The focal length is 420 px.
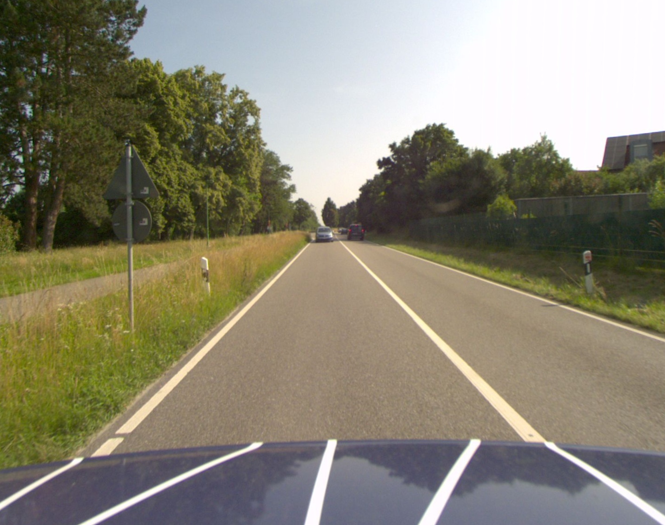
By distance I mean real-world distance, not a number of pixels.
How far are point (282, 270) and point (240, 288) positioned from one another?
260 inches

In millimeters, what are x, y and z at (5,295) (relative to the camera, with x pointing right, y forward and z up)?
(-8063, 10533, -778)

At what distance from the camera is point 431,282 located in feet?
41.4

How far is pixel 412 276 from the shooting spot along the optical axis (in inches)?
557

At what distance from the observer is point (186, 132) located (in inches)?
1543

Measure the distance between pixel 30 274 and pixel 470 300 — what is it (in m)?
12.6

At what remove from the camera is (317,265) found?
1799cm

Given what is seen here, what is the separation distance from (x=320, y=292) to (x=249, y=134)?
133 ft

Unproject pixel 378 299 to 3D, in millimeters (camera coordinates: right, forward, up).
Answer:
(1045, 9664, -814)

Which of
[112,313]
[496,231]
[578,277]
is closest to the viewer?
[112,313]

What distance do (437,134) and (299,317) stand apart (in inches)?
1900

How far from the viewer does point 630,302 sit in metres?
8.84

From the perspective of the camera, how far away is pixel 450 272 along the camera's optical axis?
15.2 meters

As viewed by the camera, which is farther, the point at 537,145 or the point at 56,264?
the point at 537,145

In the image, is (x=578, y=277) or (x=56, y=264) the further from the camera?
(x=56, y=264)

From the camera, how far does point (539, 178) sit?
1426 inches

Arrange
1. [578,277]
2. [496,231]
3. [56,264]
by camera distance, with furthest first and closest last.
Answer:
[496,231], [56,264], [578,277]

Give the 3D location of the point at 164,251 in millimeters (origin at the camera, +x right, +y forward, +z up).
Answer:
(-9676, 24455, 683)

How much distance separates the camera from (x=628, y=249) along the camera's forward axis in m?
10.7

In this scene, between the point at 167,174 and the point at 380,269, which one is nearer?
the point at 380,269

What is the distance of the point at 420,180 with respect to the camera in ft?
154

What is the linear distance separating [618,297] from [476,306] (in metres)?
3.35

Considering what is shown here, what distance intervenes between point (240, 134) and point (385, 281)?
37195 mm
